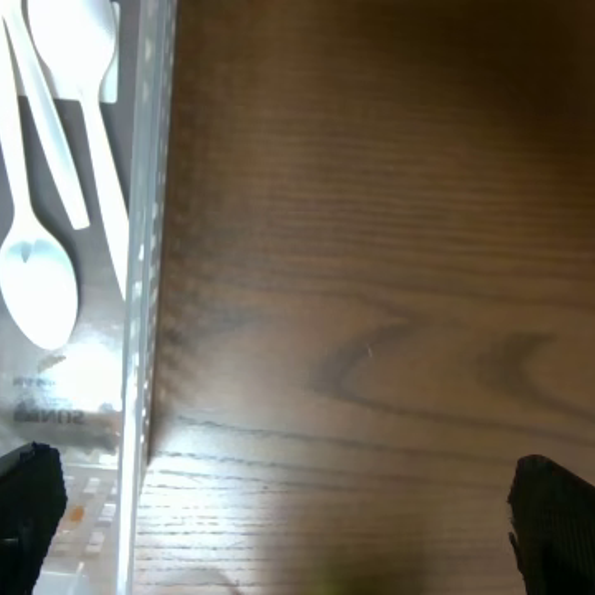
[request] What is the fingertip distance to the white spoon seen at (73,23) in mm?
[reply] 236
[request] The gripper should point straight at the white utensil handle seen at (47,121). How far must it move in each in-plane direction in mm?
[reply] 111 to the left; 41 up
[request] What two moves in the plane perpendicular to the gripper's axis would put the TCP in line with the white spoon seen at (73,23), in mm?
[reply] 96 to the left; 83 up
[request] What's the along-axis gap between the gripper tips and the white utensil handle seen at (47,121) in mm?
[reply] 188
